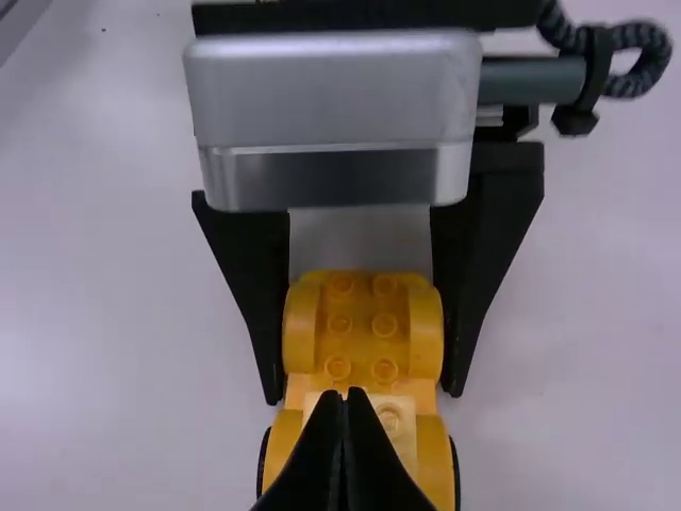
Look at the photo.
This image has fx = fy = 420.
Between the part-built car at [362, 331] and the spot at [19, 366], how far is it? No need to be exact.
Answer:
about 144 mm
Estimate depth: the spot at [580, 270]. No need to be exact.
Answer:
about 182 mm
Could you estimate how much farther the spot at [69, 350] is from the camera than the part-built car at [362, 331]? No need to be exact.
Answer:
about 25 mm
